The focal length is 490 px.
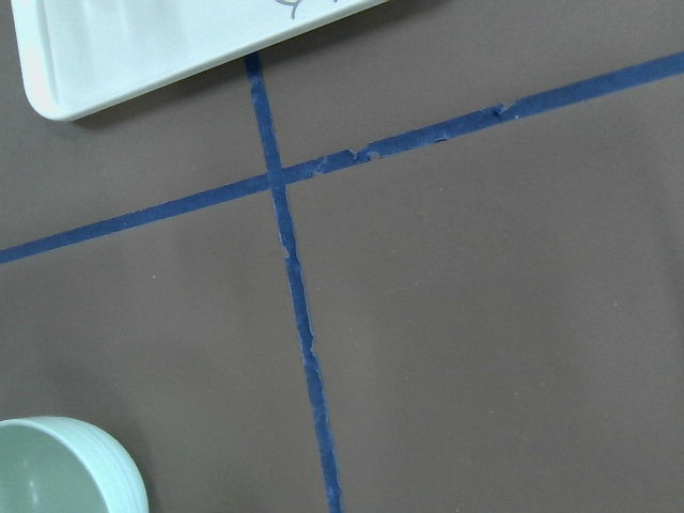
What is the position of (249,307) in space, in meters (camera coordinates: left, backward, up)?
(0.057, -0.303, -0.032)

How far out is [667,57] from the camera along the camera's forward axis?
0.759 ft

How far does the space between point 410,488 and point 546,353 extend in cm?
10.6

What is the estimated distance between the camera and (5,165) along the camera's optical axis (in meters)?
0.36

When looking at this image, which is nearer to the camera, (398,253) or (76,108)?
(398,253)

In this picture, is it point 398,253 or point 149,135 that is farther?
point 149,135

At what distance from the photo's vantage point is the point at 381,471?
279 millimetres

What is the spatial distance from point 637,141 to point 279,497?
277 millimetres

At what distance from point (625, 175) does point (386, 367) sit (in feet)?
0.51

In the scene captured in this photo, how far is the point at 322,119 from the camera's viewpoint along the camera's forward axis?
286 millimetres

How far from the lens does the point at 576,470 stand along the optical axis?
0.812 ft

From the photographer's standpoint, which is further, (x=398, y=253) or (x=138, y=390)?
(x=138, y=390)

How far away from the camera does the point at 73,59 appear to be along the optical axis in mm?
338

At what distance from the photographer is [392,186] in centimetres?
27.4

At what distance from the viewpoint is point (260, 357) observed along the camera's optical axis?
0.30 metres

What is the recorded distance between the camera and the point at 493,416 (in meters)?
0.26

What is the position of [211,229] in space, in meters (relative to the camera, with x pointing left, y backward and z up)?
(0.082, -0.310, 0.016)

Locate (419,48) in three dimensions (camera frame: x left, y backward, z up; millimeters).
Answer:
(-42, -268, 112)

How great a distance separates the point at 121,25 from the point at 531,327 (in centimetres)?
31.7

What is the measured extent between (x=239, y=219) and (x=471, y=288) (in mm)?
144

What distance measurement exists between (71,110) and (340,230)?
0.672ft
